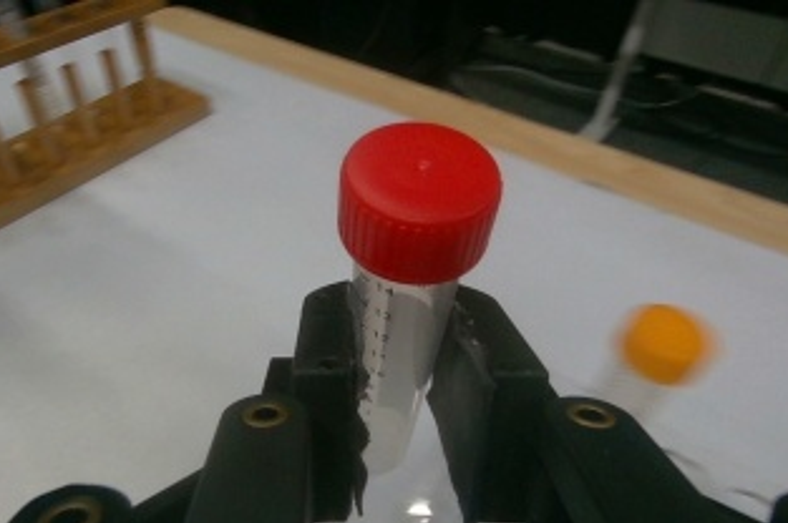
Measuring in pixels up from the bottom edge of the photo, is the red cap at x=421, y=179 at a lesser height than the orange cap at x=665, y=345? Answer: No
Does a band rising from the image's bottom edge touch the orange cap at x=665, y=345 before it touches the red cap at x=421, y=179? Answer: Yes
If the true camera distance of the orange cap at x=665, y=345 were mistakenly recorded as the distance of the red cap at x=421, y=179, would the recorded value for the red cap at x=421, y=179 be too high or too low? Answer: Too high
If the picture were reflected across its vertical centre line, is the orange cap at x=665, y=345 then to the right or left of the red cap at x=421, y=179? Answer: Left
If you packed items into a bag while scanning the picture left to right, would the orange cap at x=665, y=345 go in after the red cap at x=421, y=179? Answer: Yes
